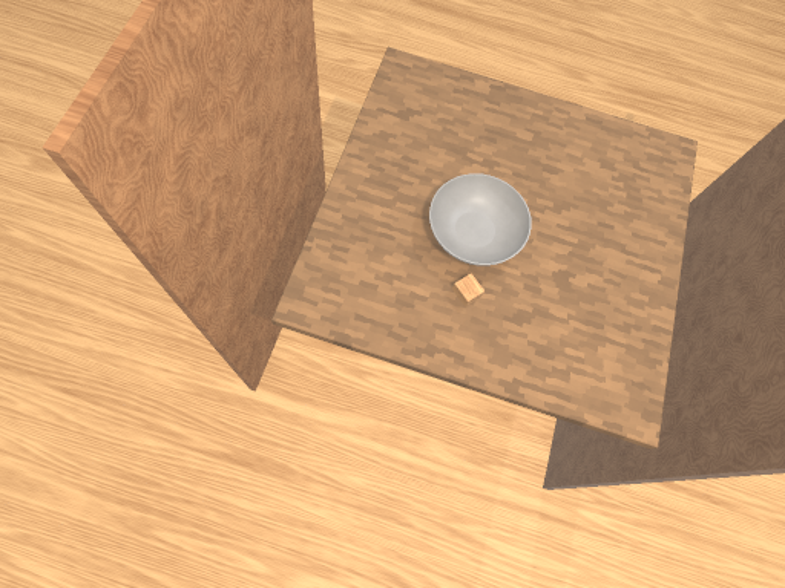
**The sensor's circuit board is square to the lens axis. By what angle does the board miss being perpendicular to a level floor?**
69 deg

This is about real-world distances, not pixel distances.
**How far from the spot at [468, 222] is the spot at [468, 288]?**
15.4 cm

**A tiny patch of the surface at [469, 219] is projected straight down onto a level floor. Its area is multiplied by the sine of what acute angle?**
90 deg

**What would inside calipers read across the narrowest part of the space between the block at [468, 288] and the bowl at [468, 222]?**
1.7 cm

